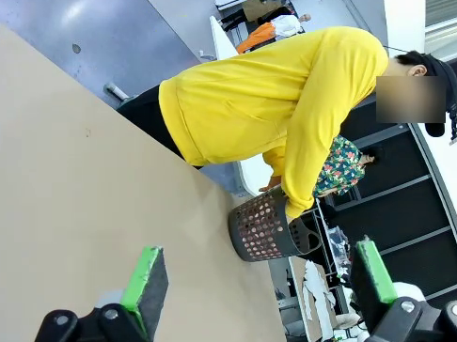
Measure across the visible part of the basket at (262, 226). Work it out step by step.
Actual size ≈ 20.9 cm
Edges: (255, 197), (283, 257)
Size in pixels = √((283 − 255)² + (257 − 197)²) = 66 px
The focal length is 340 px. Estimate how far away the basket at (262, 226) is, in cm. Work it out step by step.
Depth = focal length × actual size / size in pixels = 340 × 20.9 / 66 = 107.7 cm
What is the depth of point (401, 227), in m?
4.310
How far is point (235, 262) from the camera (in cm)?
101.7
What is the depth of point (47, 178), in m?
0.456
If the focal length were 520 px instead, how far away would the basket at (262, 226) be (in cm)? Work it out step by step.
Depth = focal length × actual size / size in pixels = 520 × 20.9 / 66 = 164.7 cm
